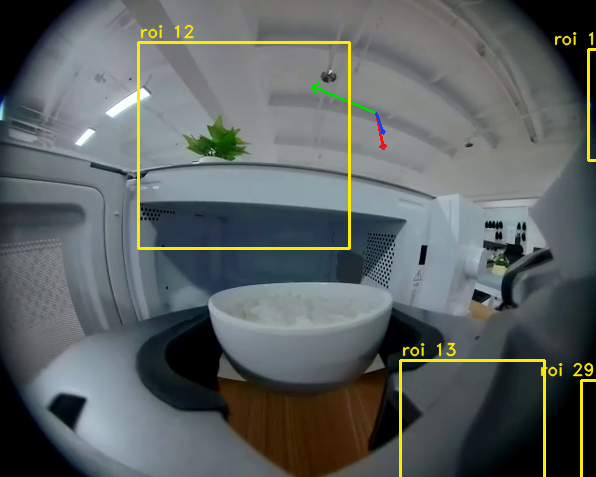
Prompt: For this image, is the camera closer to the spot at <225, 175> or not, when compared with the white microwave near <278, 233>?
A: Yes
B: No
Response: A

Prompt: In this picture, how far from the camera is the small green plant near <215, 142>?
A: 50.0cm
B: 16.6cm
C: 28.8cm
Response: B

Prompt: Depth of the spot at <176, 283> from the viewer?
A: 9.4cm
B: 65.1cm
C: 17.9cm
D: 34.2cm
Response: C

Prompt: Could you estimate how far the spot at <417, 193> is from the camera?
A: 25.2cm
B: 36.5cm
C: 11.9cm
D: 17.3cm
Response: C

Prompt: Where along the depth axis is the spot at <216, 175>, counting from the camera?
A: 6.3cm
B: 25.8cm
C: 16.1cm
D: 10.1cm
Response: D

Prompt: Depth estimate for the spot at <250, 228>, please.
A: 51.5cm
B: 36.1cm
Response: B

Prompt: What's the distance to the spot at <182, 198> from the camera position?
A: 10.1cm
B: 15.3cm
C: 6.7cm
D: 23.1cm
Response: A

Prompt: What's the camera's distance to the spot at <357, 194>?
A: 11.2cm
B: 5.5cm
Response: A

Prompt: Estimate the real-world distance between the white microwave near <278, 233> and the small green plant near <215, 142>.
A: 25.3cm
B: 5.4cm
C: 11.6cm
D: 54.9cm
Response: A

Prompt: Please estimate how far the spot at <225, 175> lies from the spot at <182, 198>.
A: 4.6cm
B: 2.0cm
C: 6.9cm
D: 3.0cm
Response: A

